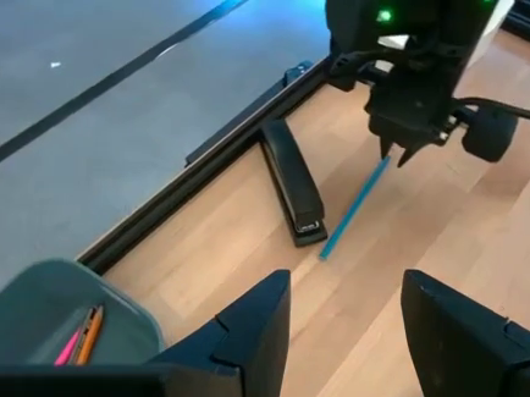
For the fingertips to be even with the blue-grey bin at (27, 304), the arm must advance 0.191 metres.
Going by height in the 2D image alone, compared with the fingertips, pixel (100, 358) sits lower.
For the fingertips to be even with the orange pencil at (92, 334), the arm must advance 0.209 metres.
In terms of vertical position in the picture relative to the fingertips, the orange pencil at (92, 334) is further down.
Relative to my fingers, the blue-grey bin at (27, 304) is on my left.
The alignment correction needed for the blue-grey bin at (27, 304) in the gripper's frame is 0.252 metres to the left and 0.122 metres down.
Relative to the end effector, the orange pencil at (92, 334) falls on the left.
